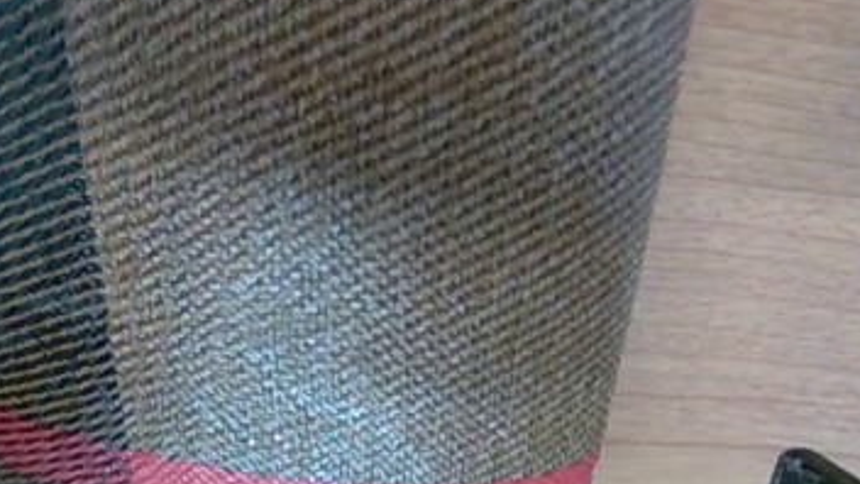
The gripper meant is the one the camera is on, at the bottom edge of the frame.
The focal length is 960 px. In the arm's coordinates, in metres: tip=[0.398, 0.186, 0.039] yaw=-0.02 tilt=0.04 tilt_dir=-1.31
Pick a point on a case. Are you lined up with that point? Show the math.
Case: pixel (313, 135)
Going straight down, the gripper lands at: (351, 480)
Error right in the picture ≈ -0.002 m
Error up in the picture ≈ 0.046 m
Picture right, in the arm's axes = (cos(yaw), sin(yaw)) = (cos(-0.02), sin(-0.02)) = (1.000, -0.020)
Picture up, in the arm's axes = (-sin(yaw), cos(yaw)) = (0.020, 1.000)
Move = error right · picture right + error up · picture up = -0.002 · (1.000, -0.020) + 0.046 · (0.020, 1.000) = (-0.001, 0.046) m
Target = tip + move = (0.398, 0.186) + (-0.001, 0.046) = (0.397, 0.232) m
Distance to move = √((-0.001)² + 0.046²) = 0.046 m
Lined up (within 0.02 m)? 0.046 ≥ 0.02, so no
